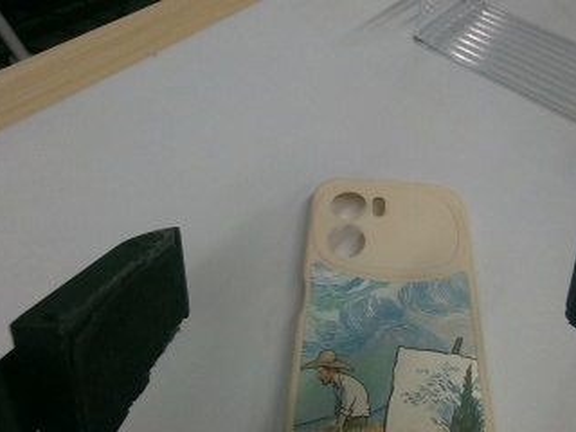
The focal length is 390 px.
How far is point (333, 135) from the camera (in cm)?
24.9
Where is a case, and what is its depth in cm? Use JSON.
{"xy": [389, 315], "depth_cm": 18.1}
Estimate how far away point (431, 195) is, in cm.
22.0
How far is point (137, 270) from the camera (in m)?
0.07
